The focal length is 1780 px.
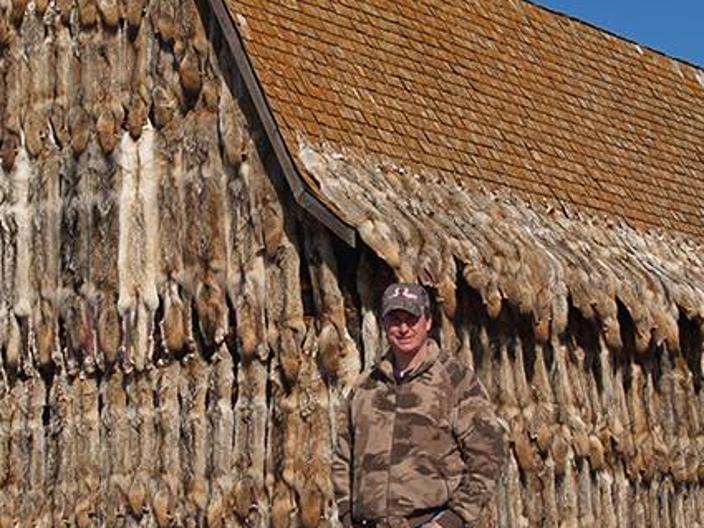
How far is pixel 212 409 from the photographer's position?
46.2 ft

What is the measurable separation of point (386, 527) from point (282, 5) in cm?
846

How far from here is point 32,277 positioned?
15.5m

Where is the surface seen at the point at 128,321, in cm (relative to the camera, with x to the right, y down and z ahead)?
(-186, 48, 1471)

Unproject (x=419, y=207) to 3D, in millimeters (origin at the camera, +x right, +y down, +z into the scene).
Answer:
(553, -458, 14524)

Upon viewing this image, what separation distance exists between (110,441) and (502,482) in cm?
327

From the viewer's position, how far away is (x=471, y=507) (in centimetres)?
793

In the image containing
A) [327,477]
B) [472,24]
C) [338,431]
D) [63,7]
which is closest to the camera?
[338,431]

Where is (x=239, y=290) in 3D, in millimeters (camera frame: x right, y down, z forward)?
(-895, 211, 14105)

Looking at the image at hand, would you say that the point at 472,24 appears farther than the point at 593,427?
Yes

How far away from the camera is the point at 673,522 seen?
16.7 meters

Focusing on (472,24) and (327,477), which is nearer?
(327,477)

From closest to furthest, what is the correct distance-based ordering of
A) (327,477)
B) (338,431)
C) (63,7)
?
(338,431)
(327,477)
(63,7)

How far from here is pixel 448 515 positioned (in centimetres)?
786

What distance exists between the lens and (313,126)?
14453mm

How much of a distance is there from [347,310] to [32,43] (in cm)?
435

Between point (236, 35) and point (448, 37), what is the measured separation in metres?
4.52

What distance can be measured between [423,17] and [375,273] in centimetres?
534

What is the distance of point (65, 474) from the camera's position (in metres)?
14.8

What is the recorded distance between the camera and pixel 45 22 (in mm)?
15949

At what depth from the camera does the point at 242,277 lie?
14148 millimetres

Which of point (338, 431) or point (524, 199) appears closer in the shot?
point (338, 431)

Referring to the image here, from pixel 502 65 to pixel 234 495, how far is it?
6.94 m
